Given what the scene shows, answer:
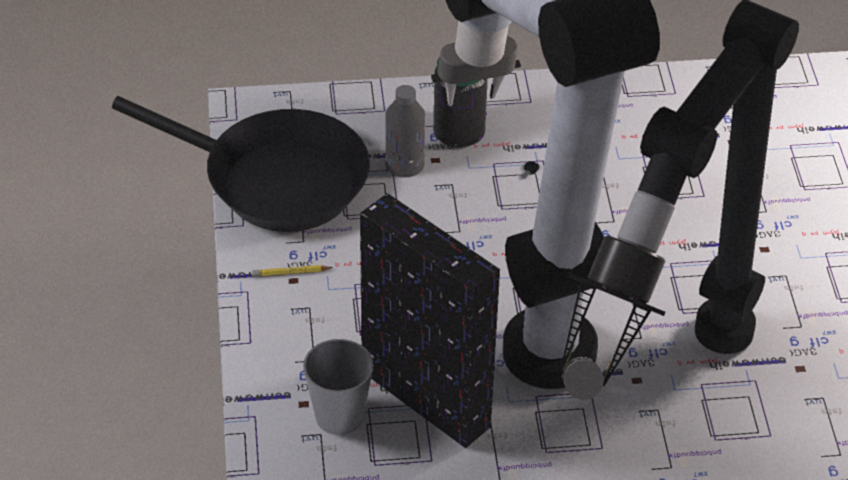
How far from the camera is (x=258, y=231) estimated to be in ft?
9.997

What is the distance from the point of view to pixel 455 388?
8.884 ft

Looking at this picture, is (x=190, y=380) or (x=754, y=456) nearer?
(x=754, y=456)

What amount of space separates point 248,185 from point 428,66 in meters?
1.486

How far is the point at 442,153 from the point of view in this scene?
3167mm

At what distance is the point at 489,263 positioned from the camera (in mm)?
2582

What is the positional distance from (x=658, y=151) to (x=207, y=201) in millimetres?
1938

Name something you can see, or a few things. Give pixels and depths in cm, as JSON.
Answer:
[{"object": "pan", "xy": [277, 164], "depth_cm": 313.9}, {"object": "bottle", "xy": [583, 378], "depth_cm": 240.8}]

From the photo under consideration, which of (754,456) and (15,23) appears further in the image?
(15,23)

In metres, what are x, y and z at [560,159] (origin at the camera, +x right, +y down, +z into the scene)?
(0.166, -0.098, 2.547)

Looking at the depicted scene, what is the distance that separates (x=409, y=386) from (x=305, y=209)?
40.2cm

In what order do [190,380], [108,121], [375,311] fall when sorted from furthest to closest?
[108,121]
[190,380]
[375,311]

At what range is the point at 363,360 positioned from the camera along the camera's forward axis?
2764mm

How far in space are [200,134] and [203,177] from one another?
1181mm

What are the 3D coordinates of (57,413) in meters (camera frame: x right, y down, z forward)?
(-0.674, 0.319, 3.856)

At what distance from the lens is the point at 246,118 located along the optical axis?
10.328 feet

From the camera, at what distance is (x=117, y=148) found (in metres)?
4.347

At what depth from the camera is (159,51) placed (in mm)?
4560
